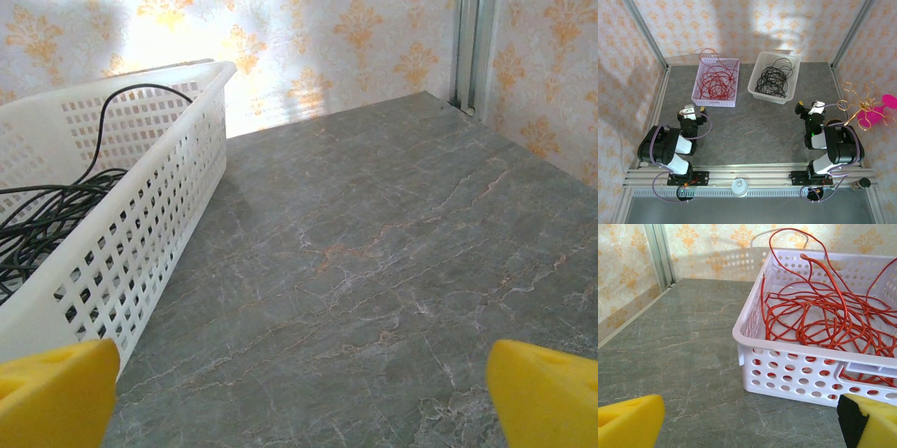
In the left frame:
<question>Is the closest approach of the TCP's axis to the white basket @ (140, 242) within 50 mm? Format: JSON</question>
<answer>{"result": false}</answer>
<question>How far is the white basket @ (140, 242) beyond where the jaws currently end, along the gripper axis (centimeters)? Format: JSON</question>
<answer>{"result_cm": 11.3}</answer>
